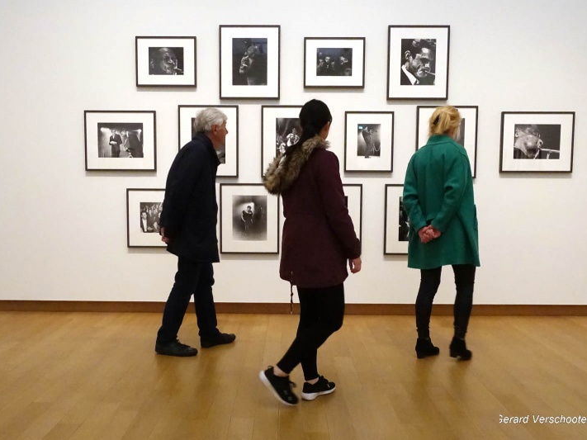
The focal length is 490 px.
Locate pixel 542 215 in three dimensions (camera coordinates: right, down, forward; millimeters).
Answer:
(2390, -47, 4618)

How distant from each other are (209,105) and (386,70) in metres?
1.70

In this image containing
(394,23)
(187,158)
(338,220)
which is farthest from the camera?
(394,23)

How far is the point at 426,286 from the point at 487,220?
1575 millimetres

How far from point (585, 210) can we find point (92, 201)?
15.5 ft

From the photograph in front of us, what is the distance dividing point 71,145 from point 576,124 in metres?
4.81

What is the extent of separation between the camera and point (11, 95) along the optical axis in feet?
15.2

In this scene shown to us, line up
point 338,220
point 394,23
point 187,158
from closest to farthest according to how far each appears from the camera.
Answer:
1. point 338,220
2. point 187,158
3. point 394,23

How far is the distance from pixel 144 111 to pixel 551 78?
3842 millimetres

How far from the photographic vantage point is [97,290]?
15.5 feet

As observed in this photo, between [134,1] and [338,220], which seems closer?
[338,220]

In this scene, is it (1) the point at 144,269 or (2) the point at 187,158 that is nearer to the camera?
(2) the point at 187,158

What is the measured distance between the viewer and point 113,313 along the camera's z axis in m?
4.70

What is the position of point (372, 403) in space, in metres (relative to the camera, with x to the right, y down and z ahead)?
(0.44, 1.02, 2.70)

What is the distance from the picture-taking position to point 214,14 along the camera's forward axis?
4.53m

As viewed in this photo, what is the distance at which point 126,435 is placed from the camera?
234 centimetres

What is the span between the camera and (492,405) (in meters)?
2.67

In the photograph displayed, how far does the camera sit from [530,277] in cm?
465

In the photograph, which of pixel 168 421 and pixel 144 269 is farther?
pixel 144 269

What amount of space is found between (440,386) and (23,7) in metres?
4.82

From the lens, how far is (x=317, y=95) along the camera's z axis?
4.58m

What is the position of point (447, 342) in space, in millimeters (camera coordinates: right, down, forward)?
(1239, 981, 3879)

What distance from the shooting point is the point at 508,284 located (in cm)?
466
